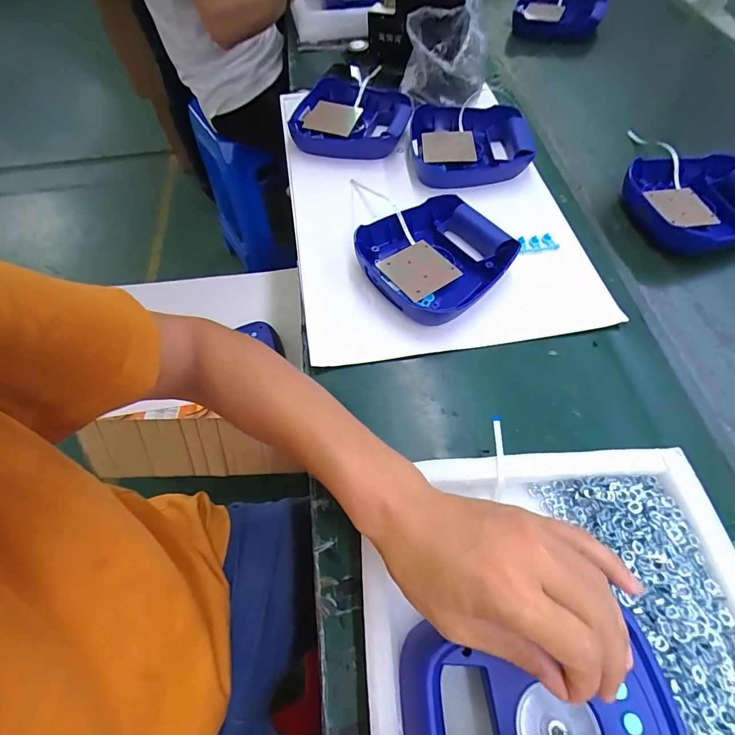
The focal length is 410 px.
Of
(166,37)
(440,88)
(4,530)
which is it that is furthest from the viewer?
(166,37)

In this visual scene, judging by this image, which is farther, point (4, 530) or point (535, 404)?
point (535, 404)

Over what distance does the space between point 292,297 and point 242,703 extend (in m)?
0.888

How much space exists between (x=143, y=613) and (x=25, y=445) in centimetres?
17.8

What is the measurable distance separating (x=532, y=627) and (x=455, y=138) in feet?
2.143

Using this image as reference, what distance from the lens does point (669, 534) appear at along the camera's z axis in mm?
333

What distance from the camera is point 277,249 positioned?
1.288 metres

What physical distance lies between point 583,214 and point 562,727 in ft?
1.912

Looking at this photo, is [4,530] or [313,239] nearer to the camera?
[4,530]

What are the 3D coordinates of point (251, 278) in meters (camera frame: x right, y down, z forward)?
(-0.311, -0.239, 1.095)

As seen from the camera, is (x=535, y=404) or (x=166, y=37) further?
(x=166, y=37)

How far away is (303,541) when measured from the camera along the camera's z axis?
529mm

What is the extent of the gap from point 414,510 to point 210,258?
1.562 meters

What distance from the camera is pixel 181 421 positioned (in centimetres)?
88.1

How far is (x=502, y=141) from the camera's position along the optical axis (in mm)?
658

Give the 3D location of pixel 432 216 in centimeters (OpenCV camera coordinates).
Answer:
(8.9, -20.7, 55.9)

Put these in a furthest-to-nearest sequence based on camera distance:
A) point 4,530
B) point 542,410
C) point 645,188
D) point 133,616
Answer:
point 645,188, point 542,410, point 133,616, point 4,530

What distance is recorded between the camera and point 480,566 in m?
0.227

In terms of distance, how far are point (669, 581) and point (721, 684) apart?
0.066m

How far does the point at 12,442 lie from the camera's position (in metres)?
0.245

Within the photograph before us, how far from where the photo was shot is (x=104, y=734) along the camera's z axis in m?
0.310

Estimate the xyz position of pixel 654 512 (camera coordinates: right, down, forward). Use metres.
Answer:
(0.240, 0.122, 0.341)

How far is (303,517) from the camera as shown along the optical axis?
0.531 metres
